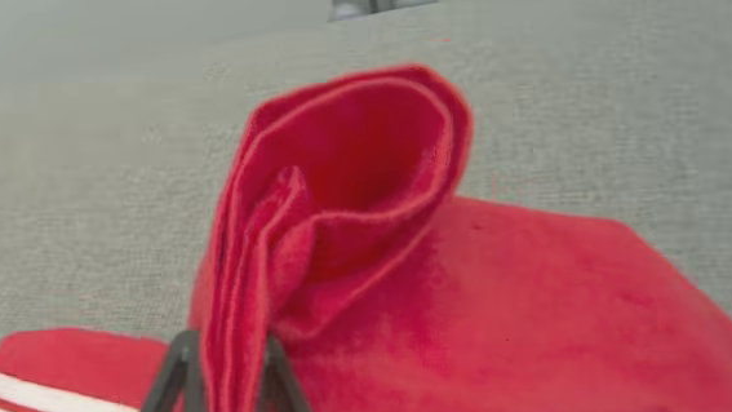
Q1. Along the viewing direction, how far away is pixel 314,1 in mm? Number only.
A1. 691

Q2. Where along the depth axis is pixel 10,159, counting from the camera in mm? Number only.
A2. 338

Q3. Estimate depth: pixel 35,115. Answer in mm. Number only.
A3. 372

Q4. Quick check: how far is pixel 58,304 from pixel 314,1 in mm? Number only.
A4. 514

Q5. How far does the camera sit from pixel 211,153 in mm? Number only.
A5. 300

